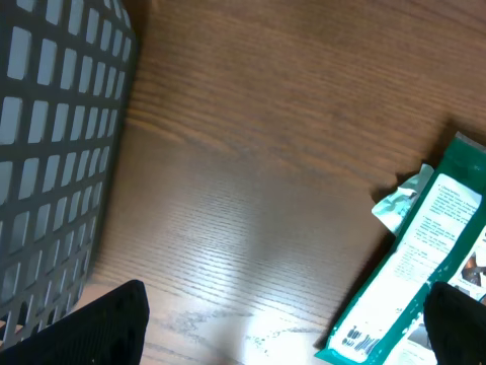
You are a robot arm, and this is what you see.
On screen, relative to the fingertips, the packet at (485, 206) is higher.
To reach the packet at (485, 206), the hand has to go right.
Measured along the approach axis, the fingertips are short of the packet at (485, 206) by 223 mm.
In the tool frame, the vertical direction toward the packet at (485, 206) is down.
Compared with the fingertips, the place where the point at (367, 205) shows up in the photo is higher.
